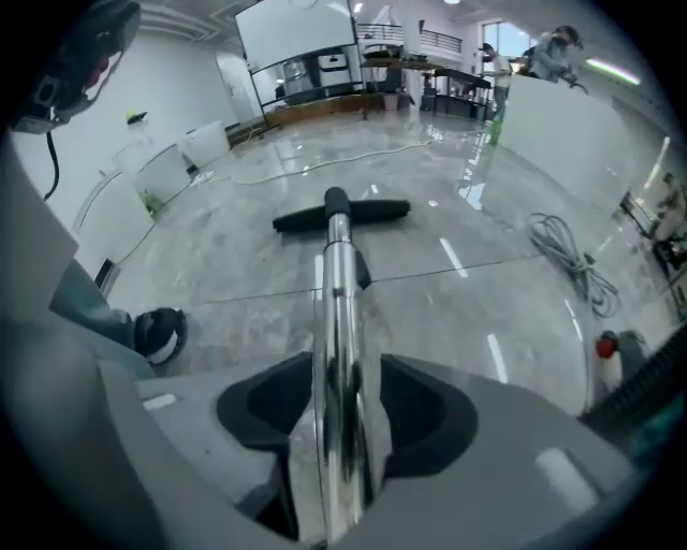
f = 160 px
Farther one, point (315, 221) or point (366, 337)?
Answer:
Point (315, 221).
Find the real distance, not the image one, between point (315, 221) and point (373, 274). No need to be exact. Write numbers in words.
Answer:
Sixteen centimetres.
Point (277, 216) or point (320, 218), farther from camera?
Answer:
Point (277, 216).
